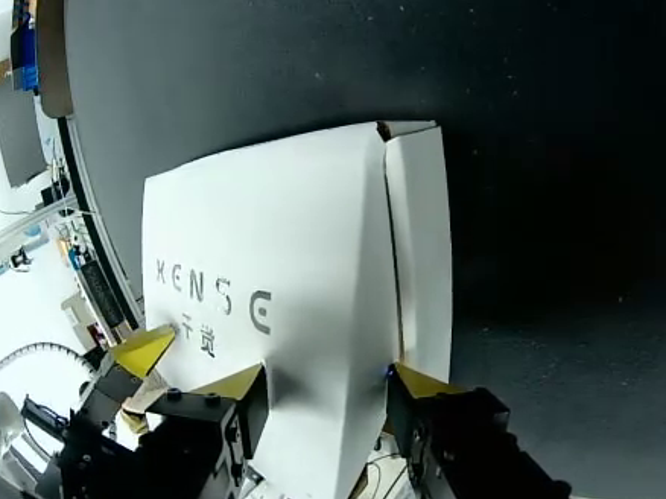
The depth of the surface at (275,343) is 11.4 cm.
The distance between the lens and the surface at (352,181) is 9.0 cm.
From the look of it, the lid at (283,286) is 10.9 cm from the camera.
